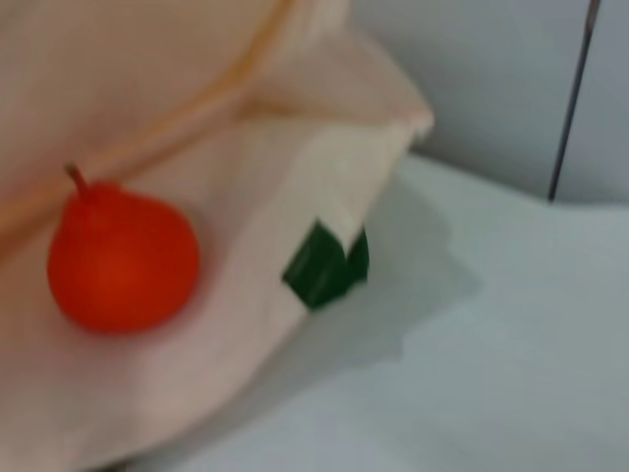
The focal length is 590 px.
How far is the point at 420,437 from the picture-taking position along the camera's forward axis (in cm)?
28.7

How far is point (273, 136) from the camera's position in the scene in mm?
356

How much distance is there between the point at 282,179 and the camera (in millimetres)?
337

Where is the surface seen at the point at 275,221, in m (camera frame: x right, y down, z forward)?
(-0.025, -0.009, 0.325)

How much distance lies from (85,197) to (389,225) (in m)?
0.18

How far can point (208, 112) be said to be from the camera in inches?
14.72

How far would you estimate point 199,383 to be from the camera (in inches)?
11.68

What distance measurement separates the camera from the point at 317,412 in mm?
302

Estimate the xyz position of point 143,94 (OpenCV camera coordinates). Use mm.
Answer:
(-105, -85, 356)

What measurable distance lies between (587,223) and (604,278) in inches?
1.66

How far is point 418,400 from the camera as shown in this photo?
0.30m

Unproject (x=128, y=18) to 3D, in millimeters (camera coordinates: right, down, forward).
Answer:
(-104, -119, 325)

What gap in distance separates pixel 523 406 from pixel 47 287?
0.27m

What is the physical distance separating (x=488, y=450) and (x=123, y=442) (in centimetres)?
17.1

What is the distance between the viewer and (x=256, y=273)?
1.038 feet

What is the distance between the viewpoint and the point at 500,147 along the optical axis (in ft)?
1.36

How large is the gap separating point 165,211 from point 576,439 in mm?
231

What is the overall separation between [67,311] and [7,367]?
0.05 m
